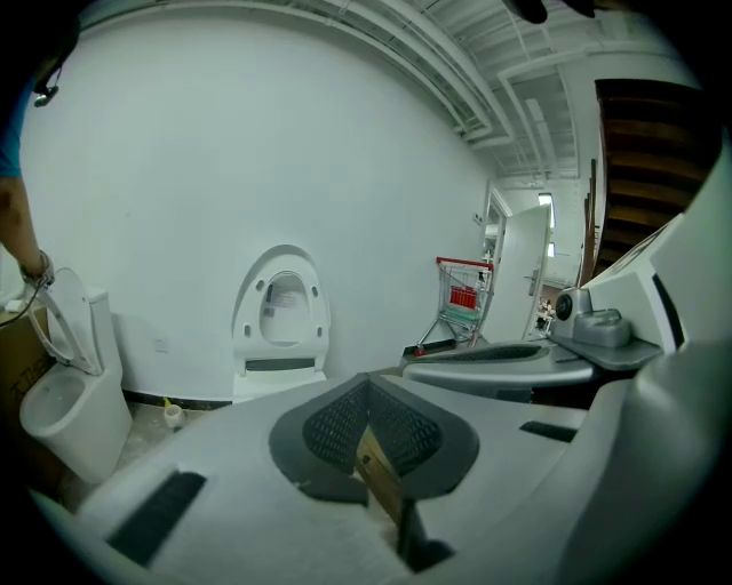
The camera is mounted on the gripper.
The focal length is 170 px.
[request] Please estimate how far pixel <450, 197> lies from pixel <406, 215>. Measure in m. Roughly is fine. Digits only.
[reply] 0.6
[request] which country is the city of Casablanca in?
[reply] Casablanca is in Morocco.
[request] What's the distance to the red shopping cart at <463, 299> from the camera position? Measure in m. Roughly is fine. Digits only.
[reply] 1.4
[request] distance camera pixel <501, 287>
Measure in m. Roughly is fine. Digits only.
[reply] 2.2
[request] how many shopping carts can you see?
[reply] There is one shopping cart.
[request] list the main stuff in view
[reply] I can see two toilets with raised seats, a shopping cart, an open white door, a staircase, ceiling pipes, a cardboard box, a person's arm and parts of the gripper or robot.
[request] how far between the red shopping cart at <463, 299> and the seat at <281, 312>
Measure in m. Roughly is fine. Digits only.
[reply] 1.4
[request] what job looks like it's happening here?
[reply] Probably handling or testing a toilet seat
